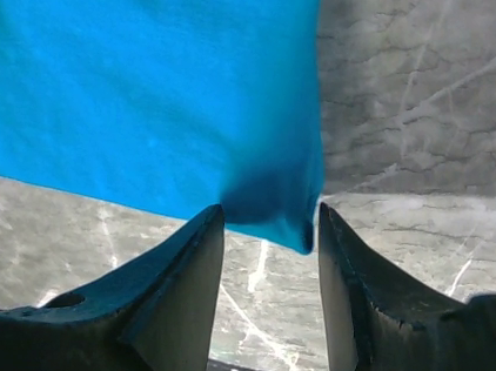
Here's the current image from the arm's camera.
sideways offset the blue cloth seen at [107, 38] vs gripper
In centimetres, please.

4.6 centimeters to the left.

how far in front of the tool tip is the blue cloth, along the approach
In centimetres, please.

2.9 centimeters.

